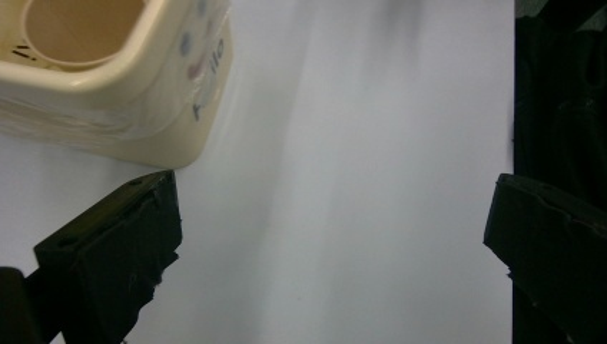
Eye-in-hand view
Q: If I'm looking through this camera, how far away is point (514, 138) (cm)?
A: 29.8 cm
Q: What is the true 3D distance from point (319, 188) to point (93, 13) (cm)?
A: 21.8 cm
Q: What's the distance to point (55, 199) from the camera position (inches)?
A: 9.8 in
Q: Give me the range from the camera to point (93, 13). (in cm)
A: 22.7 cm
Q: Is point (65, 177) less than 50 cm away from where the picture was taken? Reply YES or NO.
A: YES
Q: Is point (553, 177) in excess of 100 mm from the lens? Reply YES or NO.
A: YES
